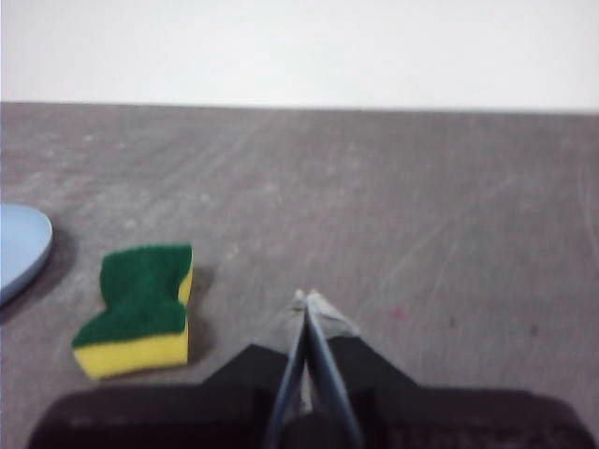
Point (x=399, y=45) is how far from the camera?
Looks like 695 millimeters.

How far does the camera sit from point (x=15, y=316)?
325 millimeters or so.

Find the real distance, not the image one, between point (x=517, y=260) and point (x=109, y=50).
That's roughly 787 millimeters.

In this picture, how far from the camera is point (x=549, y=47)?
I'd say 652 millimeters.

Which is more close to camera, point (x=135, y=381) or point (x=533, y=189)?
Point (x=135, y=381) is in front.

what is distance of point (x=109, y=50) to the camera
Looks like 796 millimeters.

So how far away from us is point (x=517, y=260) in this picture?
About 355 millimeters from the camera.

